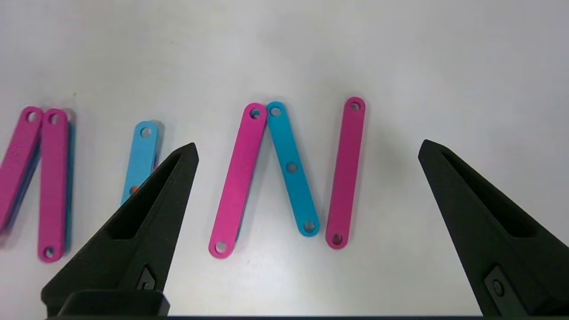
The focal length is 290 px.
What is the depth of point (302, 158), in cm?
24.7
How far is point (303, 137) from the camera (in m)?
0.249
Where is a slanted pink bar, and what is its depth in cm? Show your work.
Location: (56, 126)
Edges: (51, 262), (56, 109)
Size in the image = sqrt((56 - 51)^2 + (262 - 109)^2) = 153 px
Actual size: about 12.8 cm
Distance = focal length * actual size / size in the image = 290 * 12.8 / 153 = 24.3 cm
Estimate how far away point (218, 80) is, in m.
0.258
